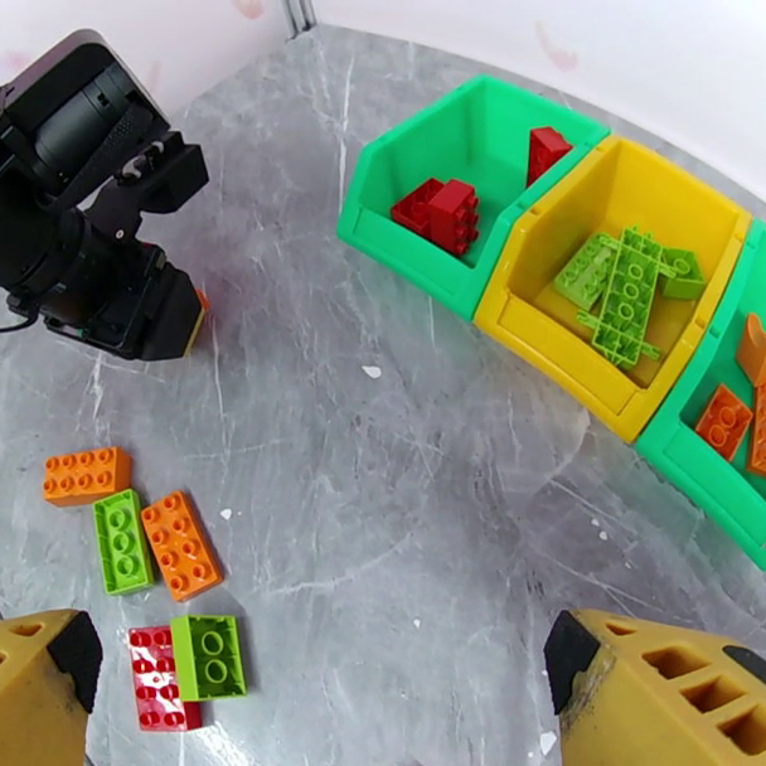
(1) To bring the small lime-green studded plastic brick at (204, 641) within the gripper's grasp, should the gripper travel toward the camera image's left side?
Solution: Yes.
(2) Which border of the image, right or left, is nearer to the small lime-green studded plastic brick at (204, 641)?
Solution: Left.
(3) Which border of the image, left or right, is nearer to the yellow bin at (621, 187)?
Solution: Right.
